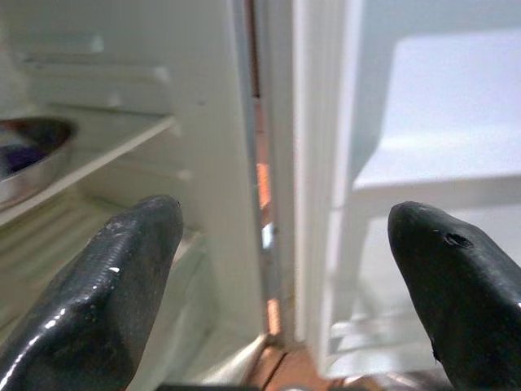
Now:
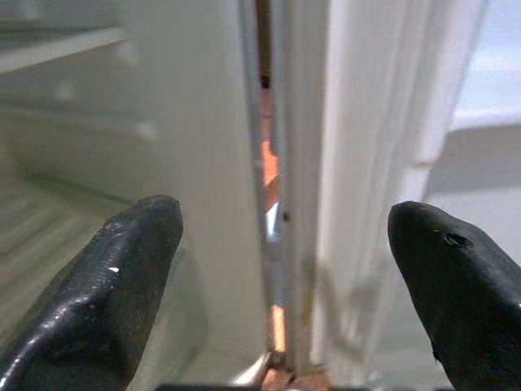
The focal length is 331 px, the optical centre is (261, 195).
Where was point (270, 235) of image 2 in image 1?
[266, 244]
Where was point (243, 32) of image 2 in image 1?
[248, 126]
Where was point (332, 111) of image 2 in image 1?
[299, 172]
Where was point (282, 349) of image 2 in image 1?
[275, 332]
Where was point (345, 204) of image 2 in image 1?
[311, 226]
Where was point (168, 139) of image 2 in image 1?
[198, 181]
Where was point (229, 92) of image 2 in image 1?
[239, 156]
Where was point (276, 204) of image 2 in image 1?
[268, 224]
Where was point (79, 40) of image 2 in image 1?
[150, 126]
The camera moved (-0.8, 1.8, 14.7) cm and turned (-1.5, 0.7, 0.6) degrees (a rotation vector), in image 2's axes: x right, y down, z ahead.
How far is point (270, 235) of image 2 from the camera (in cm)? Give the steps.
Match in image 1: (266, 244)
Lens distortion: small
Without the rotation = (266, 244) rotated by (1.5, -0.7, -0.6) degrees = (262, 235)
Disparity in x = 262 - 270 = -8 px, too small to triangulate
Depth: about 30.8 cm
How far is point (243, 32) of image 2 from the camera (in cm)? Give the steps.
Match in image 1: (248, 126)
Lens distortion: small
Without the rotation = (248, 126) rotated by (1.5, -0.7, -0.6) degrees = (243, 117)
Disparity in y = 117 - 32 = 85 px
Pixels from centre = 117 - 195 = -78 px
Depth = (focal length * move down - pixels from centre * move ahead) / disparity = (331 * 1.8 - (-78) * 14.7) / 85 = (595.8 - (-1146.6)) / 85 = 1742.4 / 85 = 20.5 cm
